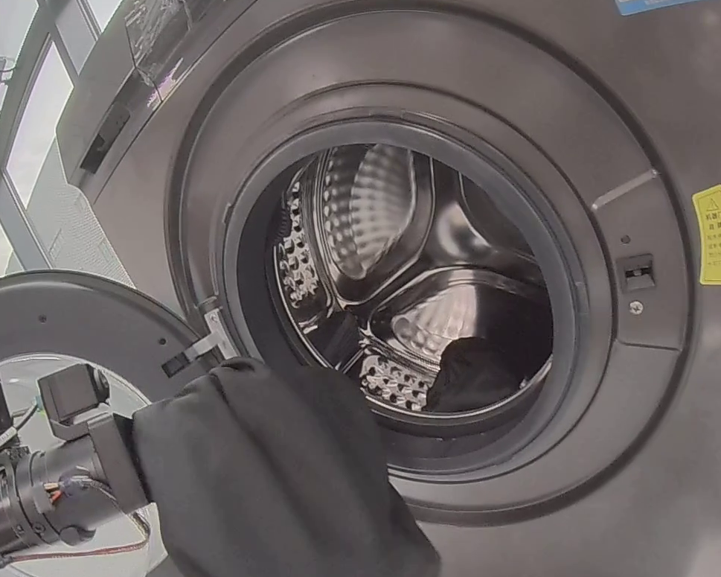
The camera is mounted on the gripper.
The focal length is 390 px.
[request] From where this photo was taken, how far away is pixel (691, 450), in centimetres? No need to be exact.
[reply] ~21 centimetres
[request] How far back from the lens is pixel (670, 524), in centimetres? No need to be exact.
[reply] ~23 centimetres
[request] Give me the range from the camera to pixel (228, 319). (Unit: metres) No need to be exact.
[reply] ~0.39 metres
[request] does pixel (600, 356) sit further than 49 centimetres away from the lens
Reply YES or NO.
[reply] NO
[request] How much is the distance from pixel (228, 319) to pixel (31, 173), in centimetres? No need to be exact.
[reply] ~246 centimetres
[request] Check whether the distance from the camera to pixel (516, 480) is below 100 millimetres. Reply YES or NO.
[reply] NO
